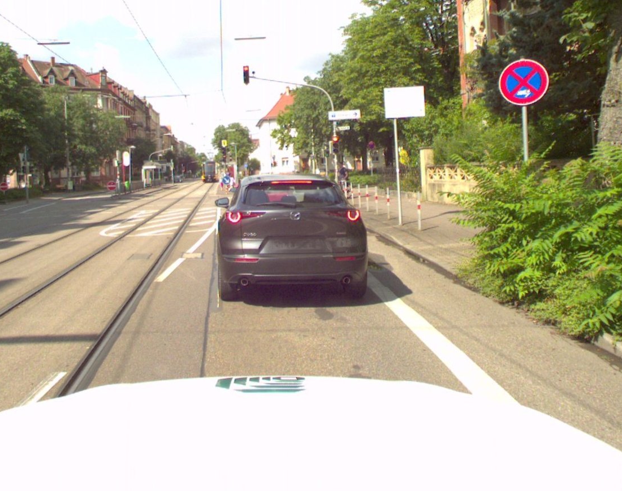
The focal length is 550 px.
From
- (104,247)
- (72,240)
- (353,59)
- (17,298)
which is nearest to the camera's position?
(17,298)

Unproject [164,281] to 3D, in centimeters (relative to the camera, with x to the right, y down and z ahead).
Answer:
(-212, 48, 774)

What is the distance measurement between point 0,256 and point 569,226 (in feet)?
34.0

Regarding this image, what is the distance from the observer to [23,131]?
42317 millimetres

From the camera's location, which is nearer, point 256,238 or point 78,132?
point 256,238

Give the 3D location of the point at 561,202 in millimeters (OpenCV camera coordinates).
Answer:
(2838, -529, 6658)

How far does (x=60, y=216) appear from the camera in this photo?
908 inches

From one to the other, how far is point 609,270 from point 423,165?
54.1 ft

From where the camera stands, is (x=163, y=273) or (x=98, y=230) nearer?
(x=163, y=273)

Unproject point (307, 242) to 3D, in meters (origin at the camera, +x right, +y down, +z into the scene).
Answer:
(-0.07, -0.06, 6.26)

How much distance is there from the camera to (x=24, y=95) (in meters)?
44.8

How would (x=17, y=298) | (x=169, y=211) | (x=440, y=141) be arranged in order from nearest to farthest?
(x=17, y=298) → (x=440, y=141) → (x=169, y=211)

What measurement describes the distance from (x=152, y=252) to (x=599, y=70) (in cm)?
794

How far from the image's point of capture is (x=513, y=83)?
24.6ft

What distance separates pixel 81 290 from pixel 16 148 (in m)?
42.9

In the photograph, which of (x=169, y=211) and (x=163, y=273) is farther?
(x=169, y=211)

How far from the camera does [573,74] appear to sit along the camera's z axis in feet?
33.9

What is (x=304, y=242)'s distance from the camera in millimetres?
6258

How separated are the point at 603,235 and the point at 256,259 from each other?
349cm

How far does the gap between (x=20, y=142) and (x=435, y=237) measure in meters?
42.9

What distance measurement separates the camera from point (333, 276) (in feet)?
20.6

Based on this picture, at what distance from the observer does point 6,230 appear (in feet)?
56.6

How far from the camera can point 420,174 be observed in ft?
73.2
